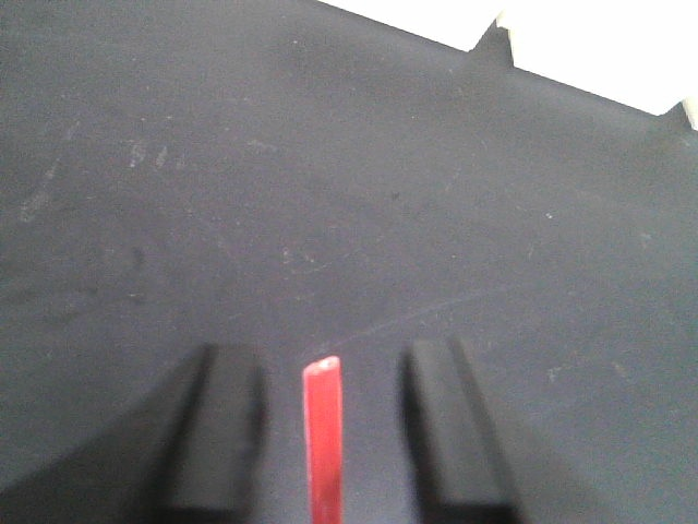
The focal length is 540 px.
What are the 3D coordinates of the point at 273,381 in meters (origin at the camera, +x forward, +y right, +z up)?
(0.212, -0.025, -0.057)

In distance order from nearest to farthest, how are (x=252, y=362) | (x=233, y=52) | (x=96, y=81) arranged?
(x=252, y=362), (x=96, y=81), (x=233, y=52)

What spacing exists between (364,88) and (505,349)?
6.87 inches

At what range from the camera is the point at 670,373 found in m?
0.275

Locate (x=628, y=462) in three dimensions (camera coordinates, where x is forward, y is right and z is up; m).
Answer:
(0.239, 0.129, -0.099)

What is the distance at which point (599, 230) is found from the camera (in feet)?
1.055

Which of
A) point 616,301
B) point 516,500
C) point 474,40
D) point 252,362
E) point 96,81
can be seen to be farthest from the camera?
point 474,40

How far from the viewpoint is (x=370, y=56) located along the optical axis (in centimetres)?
35.0

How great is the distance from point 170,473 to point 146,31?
28.8 centimetres

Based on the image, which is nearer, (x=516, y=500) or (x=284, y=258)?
(x=516, y=500)

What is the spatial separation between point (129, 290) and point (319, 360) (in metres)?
0.081

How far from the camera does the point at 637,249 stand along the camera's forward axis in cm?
32.2

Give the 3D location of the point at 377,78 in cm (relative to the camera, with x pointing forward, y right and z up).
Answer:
(34.1, 2.6, 10.0)

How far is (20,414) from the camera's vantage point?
0.591 feet

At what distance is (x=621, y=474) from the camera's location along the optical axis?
235 mm

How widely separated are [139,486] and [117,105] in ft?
0.788

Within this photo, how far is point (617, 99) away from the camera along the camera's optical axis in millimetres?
391

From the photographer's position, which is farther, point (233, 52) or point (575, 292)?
point (233, 52)

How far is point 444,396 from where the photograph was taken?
0.276 ft

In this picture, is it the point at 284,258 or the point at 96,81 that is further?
the point at 96,81

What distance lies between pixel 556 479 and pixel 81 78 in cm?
27.7

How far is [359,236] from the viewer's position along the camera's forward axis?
0.265 m

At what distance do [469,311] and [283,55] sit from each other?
0.612ft
